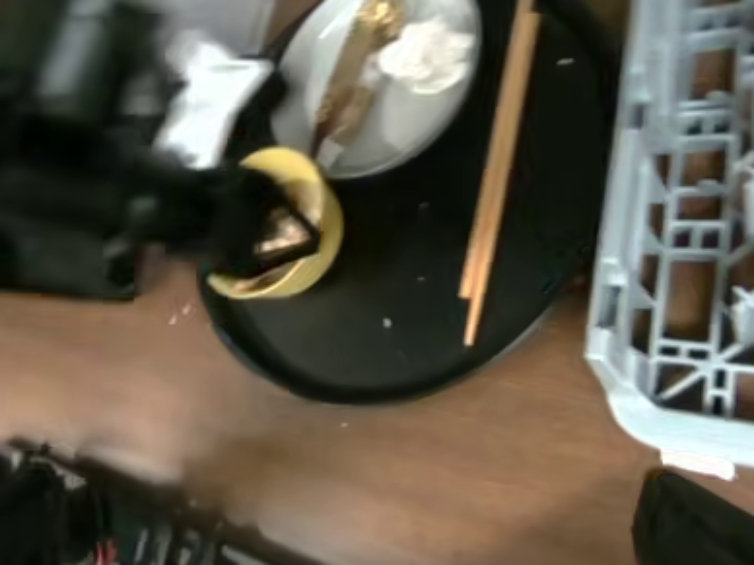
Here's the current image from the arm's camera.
tool tip to the chopstick at (510, 111): 0.382 meters
the round tray at (358, 344) depth along approach from the jaw tips: 0.324 meters
L/R offset from the gripper to the round tray at (358, 344): 0.007 meters right
